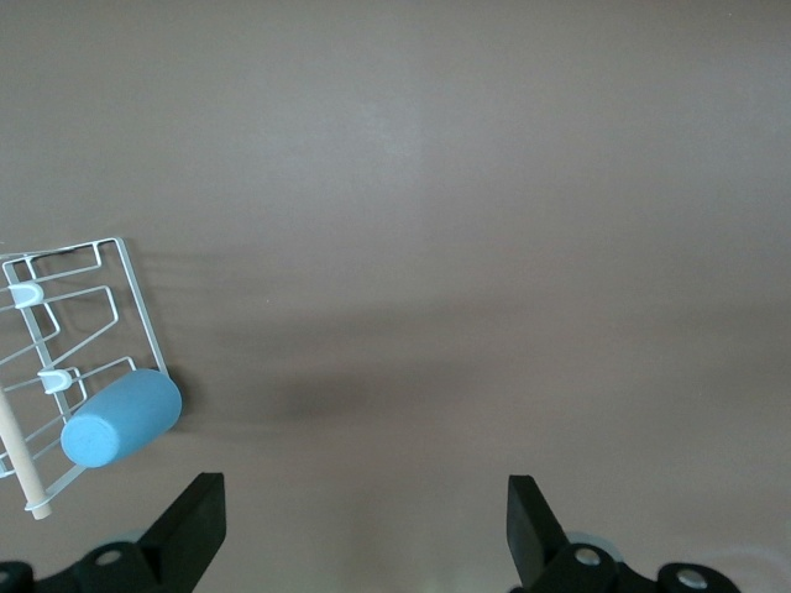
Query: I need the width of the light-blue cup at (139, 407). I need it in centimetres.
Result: 7.0 centimetres
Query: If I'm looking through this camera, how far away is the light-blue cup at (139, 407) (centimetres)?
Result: 49.0 centimetres
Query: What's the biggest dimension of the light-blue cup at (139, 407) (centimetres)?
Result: 13.2 centimetres
